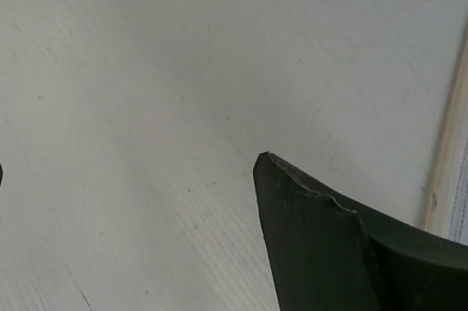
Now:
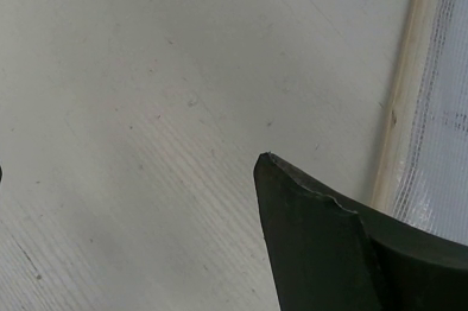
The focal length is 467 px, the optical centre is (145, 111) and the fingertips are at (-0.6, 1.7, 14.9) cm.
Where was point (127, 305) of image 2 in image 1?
out of view
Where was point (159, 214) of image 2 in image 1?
[211, 273]
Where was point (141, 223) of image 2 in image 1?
[194, 280]
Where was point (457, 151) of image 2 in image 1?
out of view
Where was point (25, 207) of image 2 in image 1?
[89, 255]
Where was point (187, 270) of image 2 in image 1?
out of view
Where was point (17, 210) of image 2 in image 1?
[81, 257]
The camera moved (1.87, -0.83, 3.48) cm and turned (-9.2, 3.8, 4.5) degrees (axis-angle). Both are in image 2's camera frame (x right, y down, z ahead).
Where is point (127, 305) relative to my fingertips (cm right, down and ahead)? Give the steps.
In image 1: out of view, so can't triangulate
Estimated depth ≈ 25.4 cm
Right of the camera = (x - centre x) · depth / focal length = (127 - 145) · 25.4 / 467 = -1.0 cm
Down from the camera = (y - centre y) · depth / focal length = (305 - 111) · 25.4 / 467 = 10.6 cm
From the fingertips = (right, down, depth) - fingertips = (-1.0, 10.6, 25.4) - (-0.6, 1.7, 14.9) = (-0.4, 8.9, 10.5) cm
Would the fingertips close on that exact spot? no
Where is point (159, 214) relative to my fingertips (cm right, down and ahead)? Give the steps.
In image 1: (211, 273)
Lens distortion: small
Corrected for the turn = (211, 273) rotated by (9.2, -3.8, -4.5) degrees = (187, 188)
Parallax in x = 187 - 159 = 28 px
Pixels from centre = 187 - 145 = 42 px
Depth = (focal length · move right - pixels from centre · move ahead) / parallax = (467 · 1.87 - 42 · 3.48) / 28 = (873.29 - 146.16) / 28 = 727.13 / 28 = 26.0 cm
Right of the camera = (x - centre x) · depth / focal length = (159 - 145) · 26.0 / 467 = 0.8 cm
Down from the camera = (y - centre y) · depth / focal length = (214 - 111) · 26.0 / 467 = 5.7 cm
From the fingertips = (right, down, depth) - fingertips = (0.8, 5.7, 26.0) - (-0.6, 1.7, 14.9) = (1.4, 4.0, 11.1) cm
Would the fingertips close on that exact spot? no
